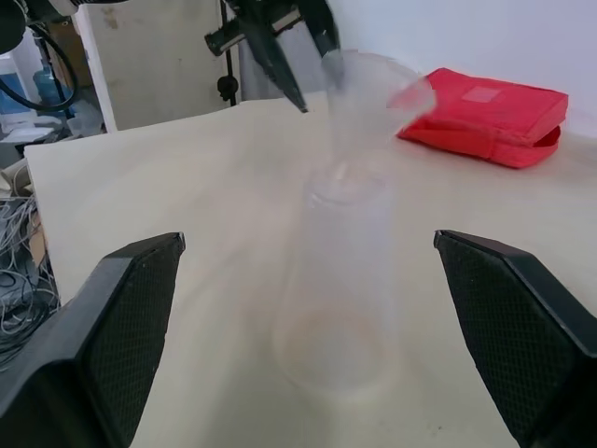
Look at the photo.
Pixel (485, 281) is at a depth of eight centimetres.
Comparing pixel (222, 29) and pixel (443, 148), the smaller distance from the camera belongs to pixel (222, 29).
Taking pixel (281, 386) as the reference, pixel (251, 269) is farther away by ten centimetres.
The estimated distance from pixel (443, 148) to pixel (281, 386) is forty-five centimetres.
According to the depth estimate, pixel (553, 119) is fifty-one centimetres from the camera.
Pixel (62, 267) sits thirty-four centimetres from the camera.
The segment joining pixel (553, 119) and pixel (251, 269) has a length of forty-eight centimetres.
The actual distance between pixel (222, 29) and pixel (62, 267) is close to twenty-six centimetres.
